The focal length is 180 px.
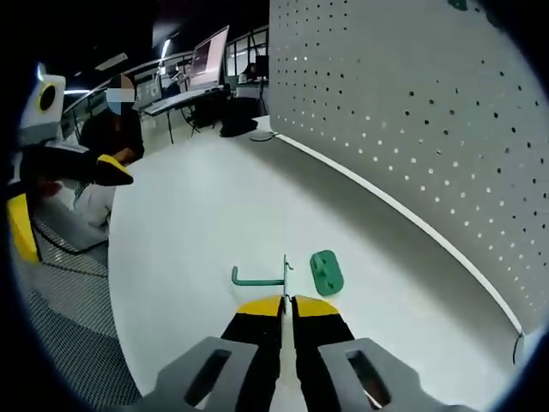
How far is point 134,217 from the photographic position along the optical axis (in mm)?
206

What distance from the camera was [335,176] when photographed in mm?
278

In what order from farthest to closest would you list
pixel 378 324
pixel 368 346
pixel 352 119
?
1. pixel 352 119
2. pixel 378 324
3. pixel 368 346

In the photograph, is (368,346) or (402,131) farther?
(402,131)

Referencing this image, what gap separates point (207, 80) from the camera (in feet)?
1.658

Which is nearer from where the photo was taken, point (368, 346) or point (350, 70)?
point (368, 346)

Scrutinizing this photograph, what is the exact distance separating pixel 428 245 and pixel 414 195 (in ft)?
0.225

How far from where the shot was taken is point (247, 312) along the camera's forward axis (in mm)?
80

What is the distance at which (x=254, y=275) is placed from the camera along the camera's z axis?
15.8 cm

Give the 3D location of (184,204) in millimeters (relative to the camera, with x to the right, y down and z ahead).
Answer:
(-141, -9, 226)

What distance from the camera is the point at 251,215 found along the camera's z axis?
0.700 ft

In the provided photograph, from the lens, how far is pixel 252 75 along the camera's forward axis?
2.291 meters

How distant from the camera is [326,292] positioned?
14.0 cm

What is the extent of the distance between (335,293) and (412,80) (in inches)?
9.42

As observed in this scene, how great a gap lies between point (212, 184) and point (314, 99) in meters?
0.215

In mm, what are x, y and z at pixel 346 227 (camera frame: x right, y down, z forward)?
(71, 19, 200)

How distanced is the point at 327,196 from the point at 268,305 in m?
0.182
